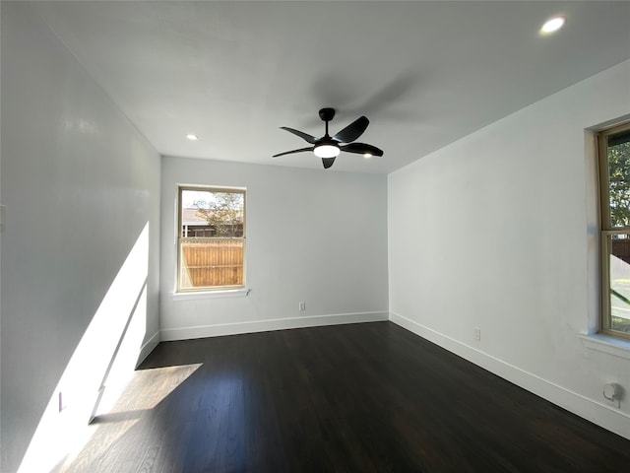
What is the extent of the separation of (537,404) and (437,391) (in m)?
0.76

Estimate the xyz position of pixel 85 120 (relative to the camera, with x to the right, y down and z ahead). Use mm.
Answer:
(-1607, -809, 1804)

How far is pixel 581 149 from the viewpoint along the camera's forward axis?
6.49 feet

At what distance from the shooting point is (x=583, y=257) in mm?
1973

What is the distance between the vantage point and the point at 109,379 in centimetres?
221

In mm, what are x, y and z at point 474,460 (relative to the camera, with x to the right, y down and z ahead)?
(984, 1378, 1587)

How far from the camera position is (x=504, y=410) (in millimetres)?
2061

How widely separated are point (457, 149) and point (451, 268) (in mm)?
1456

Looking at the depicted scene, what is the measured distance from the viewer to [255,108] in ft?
7.64

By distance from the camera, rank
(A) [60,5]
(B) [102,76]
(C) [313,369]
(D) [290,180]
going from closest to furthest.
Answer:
(A) [60,5] → (B) [102,76] → (C) [313,369] → (D) [290,180]

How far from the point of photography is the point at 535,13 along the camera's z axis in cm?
136

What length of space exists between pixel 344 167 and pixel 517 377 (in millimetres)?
3292

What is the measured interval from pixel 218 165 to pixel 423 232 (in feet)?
10.4

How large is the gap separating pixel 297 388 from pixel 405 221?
2.88 metres

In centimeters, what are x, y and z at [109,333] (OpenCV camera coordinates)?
(-174, 82, 218)

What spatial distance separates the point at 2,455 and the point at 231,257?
9.44 feet

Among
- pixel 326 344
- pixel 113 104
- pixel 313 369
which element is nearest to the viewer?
pixel 113 104

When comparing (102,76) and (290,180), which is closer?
(102,76)

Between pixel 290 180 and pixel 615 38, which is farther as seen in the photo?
pixel 290 180

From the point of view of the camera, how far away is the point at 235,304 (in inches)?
151

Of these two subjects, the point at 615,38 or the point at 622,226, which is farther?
the point at 622,226

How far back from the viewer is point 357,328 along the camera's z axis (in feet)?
13.2

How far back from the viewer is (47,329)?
56.8 inches
